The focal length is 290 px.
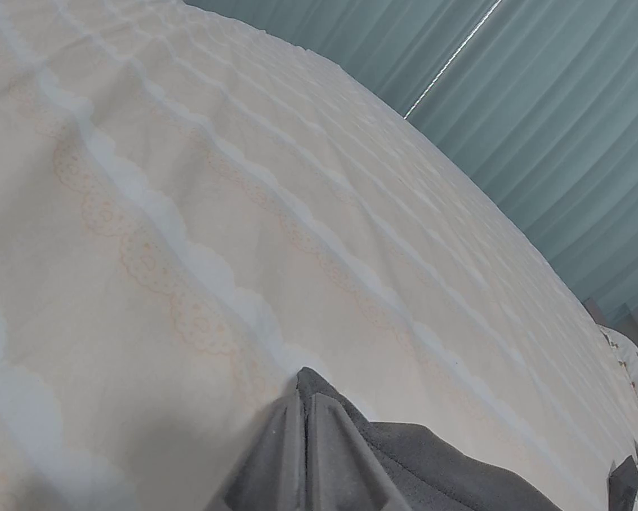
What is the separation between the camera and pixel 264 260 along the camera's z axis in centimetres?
13.3

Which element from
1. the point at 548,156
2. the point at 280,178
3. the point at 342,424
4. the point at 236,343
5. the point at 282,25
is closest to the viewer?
the point at 342,424

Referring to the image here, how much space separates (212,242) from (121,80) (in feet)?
0.492

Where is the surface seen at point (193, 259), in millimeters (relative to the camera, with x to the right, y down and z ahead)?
(-50, 2, 111)

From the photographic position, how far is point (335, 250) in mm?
173

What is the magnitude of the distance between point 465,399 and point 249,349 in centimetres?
13.4

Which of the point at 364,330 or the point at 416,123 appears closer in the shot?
the point at 364,330

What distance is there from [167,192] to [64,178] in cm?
4.6

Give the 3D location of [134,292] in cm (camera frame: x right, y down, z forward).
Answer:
(-6.2, 1.3, 8.7)

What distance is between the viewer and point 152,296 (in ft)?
0.298

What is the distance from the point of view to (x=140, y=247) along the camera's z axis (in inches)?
3.89

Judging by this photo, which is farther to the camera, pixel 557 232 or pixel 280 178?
pixel 557 232

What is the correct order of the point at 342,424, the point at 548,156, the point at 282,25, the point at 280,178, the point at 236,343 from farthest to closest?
the point at 282,25
the point at 548,156
the point at 280,178
the point at 236,343
the point at 342,424

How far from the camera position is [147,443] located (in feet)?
0.208

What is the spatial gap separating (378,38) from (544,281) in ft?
3.910

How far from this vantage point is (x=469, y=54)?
3.300 ft

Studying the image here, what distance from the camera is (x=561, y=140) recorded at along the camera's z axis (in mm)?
996

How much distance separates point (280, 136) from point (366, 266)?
0.135 metres

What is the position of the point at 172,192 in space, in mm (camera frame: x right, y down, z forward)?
(-68, -29, 125)

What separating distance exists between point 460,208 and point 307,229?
0.407 metres

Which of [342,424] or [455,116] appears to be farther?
[455,116]

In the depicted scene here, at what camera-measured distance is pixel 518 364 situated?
0.230m

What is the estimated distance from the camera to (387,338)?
14.9cm
